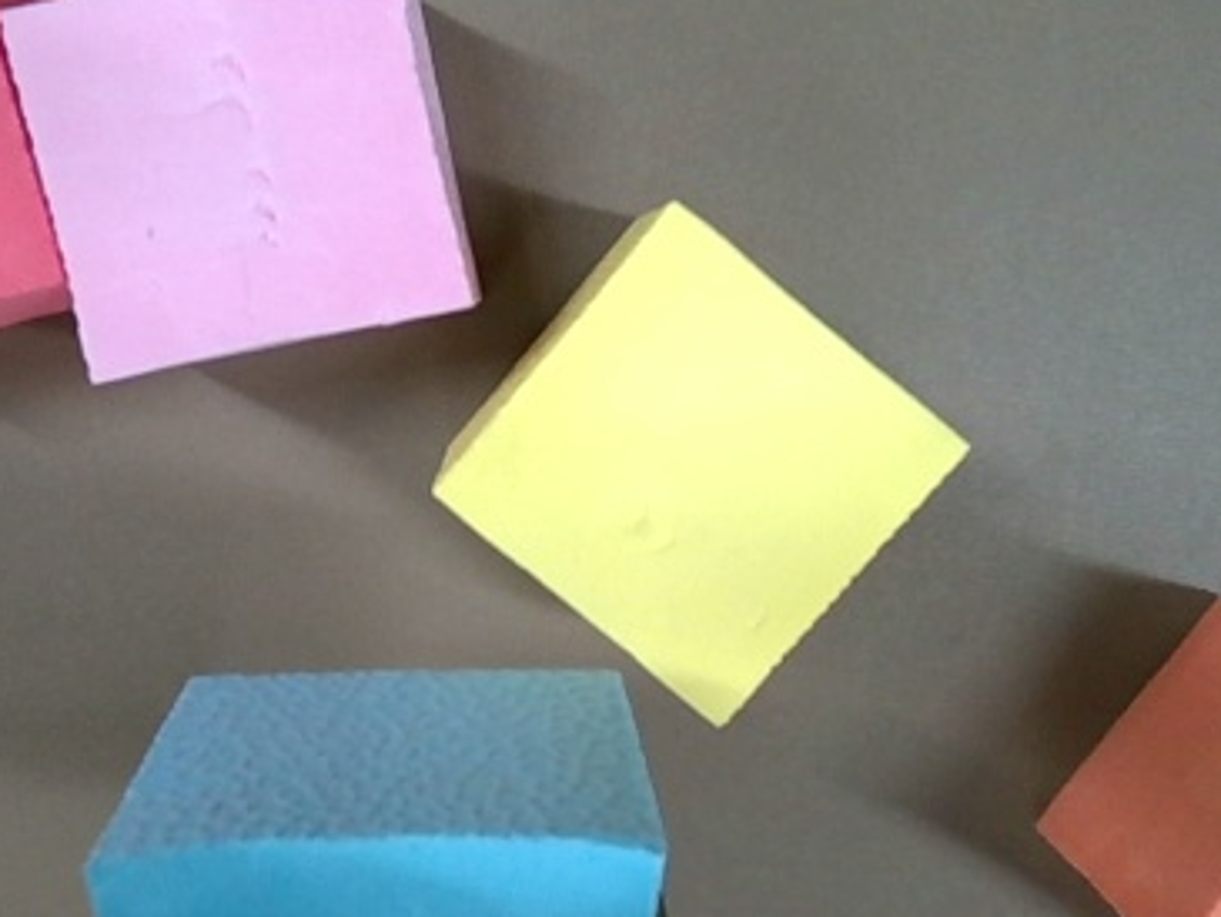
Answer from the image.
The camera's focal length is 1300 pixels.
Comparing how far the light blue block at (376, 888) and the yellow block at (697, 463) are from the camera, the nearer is the light blue block.
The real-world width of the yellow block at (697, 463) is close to six centimetres.
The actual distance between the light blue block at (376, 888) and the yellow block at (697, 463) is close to ten centimetres.
